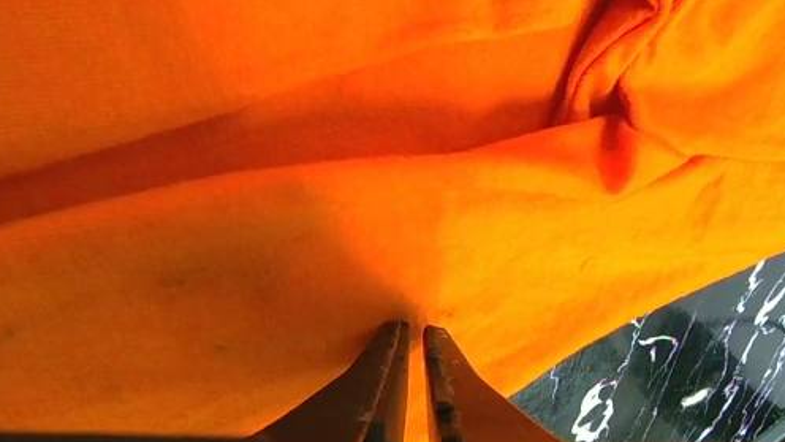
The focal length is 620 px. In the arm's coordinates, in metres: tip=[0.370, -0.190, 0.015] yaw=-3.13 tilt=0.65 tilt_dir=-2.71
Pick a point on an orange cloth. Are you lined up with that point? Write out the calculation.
Orange cloth: at (242, 121)
Where the gripper would land if lowered straight down: (410, 337)
Gap right in the image ~ -0.030 m
Gap up in the image ~ 0.060 m
Image right, in the arm's axes = (cos(yaw), sin(yaw)) = (cos(-3.13), sin(-3.13)) = (-1.000, -0.012)
Image up, in the arm's axes = (-sin(yaw), cos(yaw)) = (0.012, -1.000)
Move = gap right * image right + gap up * image up = -0.030 * (-1.000, -0.012) + 0.060 * (0.012, -1.000) = (0.031, -0.060) m
New position = tip + move = (0.370, -0.190) + (0.031, -0.060) = (0.401, -0.250) m
Length of the move = sqrt(0.031**2 + (-0.060)**2) = 0.068 m
Lined up (within 0.02 m)? 0.068 >= 0.02, so no
